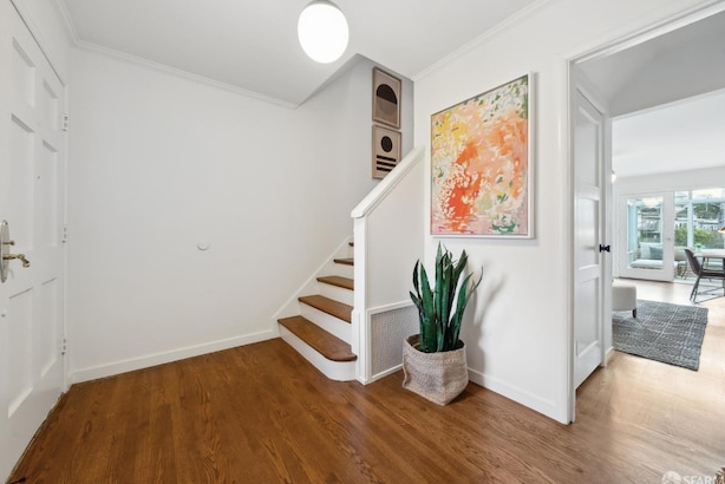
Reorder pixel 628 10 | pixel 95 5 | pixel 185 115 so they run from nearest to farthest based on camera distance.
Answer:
pixel 628 10 → pixel 95 5 → pixel 185 115

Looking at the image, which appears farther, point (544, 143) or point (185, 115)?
point (185, 115)

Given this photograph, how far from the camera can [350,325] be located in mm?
2088

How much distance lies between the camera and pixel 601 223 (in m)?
2.08

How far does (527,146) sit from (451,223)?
626 mm

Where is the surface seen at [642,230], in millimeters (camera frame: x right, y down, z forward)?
(6168, -250, 6183)

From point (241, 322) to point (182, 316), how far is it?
1.50 ft

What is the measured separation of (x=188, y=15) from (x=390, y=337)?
2.37 metres

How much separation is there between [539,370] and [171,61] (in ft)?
10.4

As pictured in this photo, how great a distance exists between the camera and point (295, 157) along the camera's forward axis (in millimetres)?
2749

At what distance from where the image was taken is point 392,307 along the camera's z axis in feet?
6.60

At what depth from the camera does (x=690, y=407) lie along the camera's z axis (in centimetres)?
161

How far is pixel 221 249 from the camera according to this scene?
2391mm

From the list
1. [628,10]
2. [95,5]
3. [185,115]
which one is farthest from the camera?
[185,115]

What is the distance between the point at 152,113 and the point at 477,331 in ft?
9.15

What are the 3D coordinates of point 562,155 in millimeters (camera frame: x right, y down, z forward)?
(1033, -449, 1450)

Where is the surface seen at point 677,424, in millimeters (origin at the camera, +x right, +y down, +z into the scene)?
(1632, 945, 1466)

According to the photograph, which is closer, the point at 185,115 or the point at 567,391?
the point at 567,391

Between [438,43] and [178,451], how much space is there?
2675 millimetres

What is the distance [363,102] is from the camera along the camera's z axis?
10.7ft

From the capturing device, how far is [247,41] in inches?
73.1

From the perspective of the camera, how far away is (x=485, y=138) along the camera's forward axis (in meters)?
1.71

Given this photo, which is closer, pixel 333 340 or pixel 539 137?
pixel 539 137
